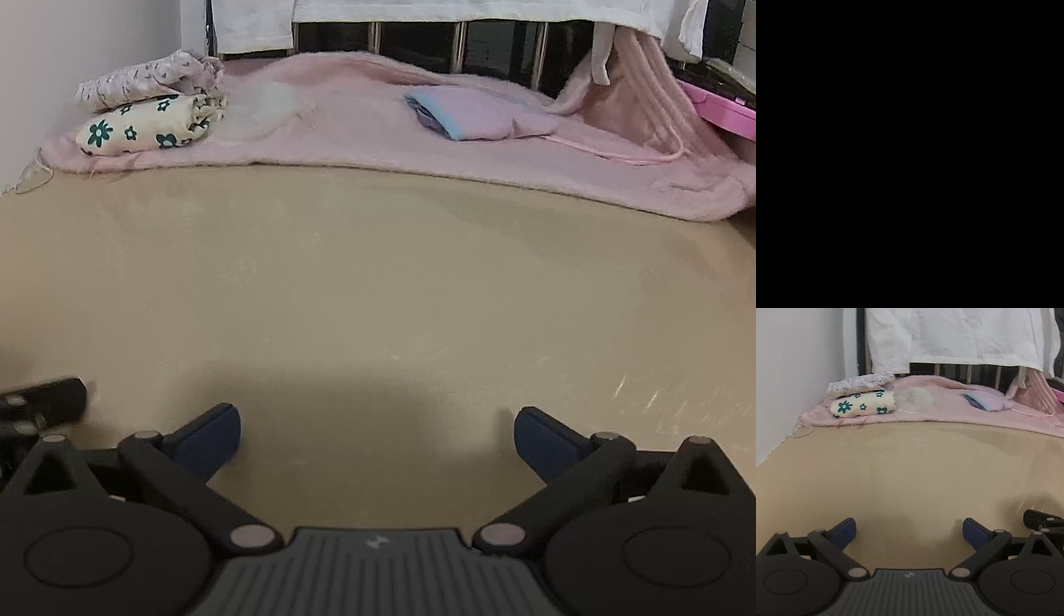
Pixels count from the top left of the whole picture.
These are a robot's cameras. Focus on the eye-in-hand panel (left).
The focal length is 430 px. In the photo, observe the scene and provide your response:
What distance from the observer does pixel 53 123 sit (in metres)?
0.41

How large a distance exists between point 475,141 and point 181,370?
387mm

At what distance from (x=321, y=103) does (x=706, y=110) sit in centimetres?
47.8

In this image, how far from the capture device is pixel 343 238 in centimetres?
27.3

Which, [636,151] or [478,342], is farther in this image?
[636,151]

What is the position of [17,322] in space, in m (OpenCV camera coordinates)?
(-0.218, 0.008, 0.192)

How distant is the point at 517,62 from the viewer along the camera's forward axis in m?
0.58

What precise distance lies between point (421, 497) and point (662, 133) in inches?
22.01

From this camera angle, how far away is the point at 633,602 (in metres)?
0.04

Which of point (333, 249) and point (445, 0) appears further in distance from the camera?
point (445, 0)

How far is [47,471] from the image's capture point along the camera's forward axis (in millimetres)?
63

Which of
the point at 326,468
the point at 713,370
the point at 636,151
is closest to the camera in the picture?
the point at 326,468

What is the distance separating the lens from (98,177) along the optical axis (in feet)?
1.19

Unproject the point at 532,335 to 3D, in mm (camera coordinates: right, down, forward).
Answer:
(78, 14, 208)

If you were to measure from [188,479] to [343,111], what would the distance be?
0.45 metres

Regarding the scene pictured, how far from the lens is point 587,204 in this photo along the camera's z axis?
34.9cm

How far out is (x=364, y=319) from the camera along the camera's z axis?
21.1 centimetres

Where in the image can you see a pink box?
[730,116]
